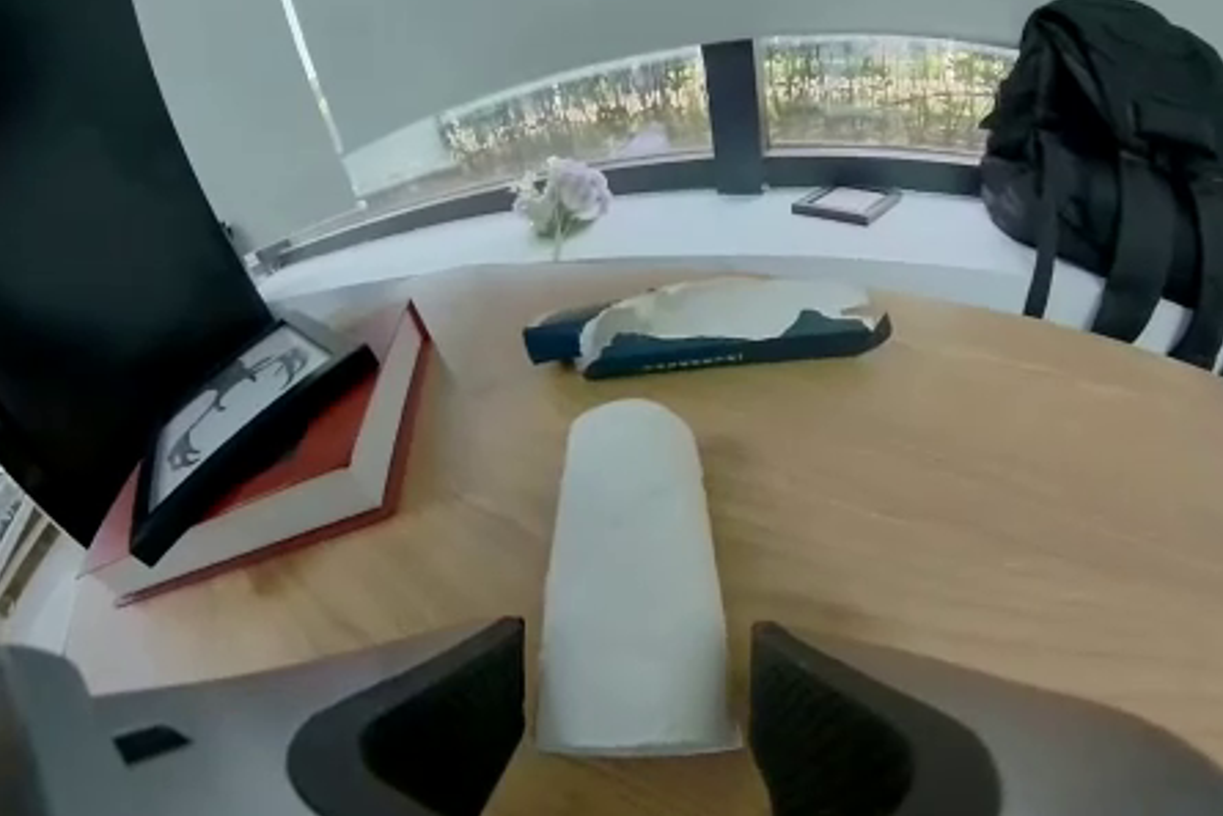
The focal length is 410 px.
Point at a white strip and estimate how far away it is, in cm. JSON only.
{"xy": [633, 537], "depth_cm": 9.7}
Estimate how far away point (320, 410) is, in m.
0.167
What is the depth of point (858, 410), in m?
0.159
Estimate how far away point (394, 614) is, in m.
0.130
